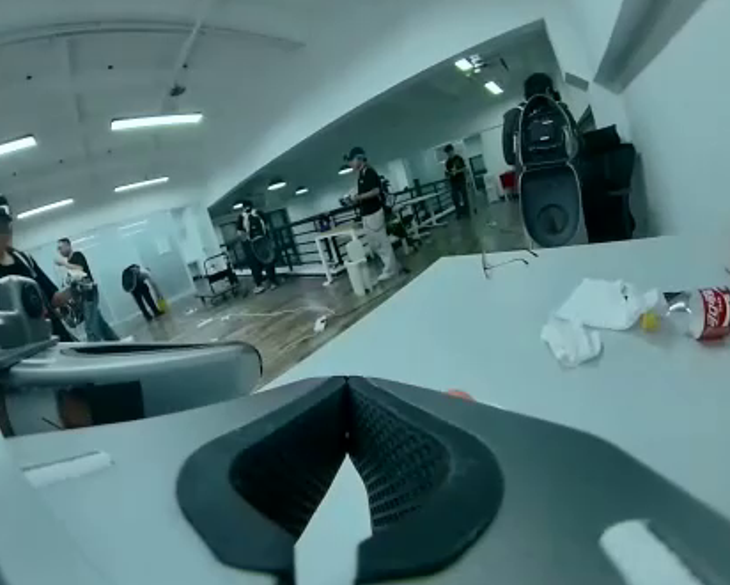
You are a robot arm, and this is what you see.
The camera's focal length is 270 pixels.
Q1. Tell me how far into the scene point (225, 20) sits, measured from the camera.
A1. I'd estimate 161.9 cm.

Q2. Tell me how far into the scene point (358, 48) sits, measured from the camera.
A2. I'd estimate 214.8 cm.

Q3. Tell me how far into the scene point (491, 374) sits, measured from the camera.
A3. I'd estimate 36.6 cm.

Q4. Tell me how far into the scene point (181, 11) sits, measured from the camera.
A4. I'd estimate 128.2 cm.

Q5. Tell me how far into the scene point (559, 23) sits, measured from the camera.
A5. I'd estimate 114.6 cm.

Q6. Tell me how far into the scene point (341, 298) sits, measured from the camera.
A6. I'd estimate 286.8 cm.

